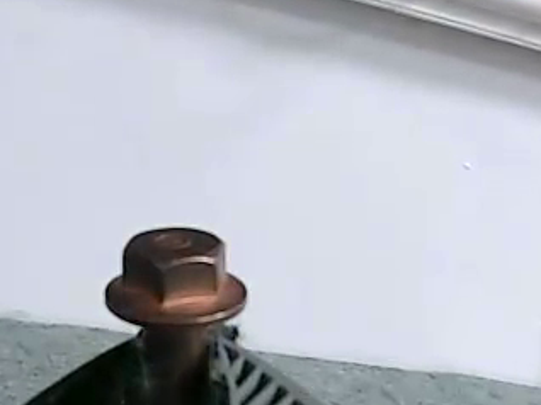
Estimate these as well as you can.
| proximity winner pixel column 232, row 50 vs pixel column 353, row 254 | Pixel column 232, row 50. |
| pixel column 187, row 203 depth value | 48 centimetres. |
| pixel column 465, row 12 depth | 46 centimetres. |
